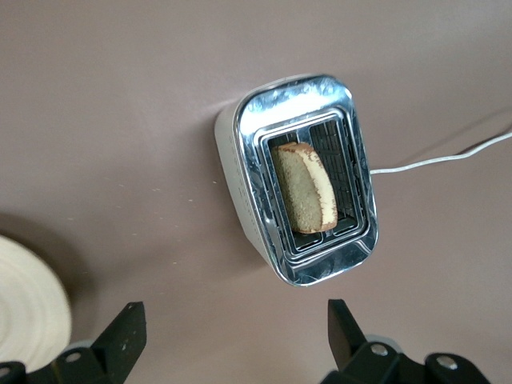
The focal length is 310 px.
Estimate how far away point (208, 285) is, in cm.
53.5
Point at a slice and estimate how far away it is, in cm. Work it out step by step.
Location: (302, 188)
Edges: (294, 142), (318, 232)
Size in the image = sqrt((318 - 294)^2 + (232 - 142)^2) = 93 px
Physical size ≈ 10.3 cm
Distance = focal length * physical size / size in the image = 310 * 10.3 / 93 = 34.3 cm
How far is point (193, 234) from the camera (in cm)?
51.4
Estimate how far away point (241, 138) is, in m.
0.330
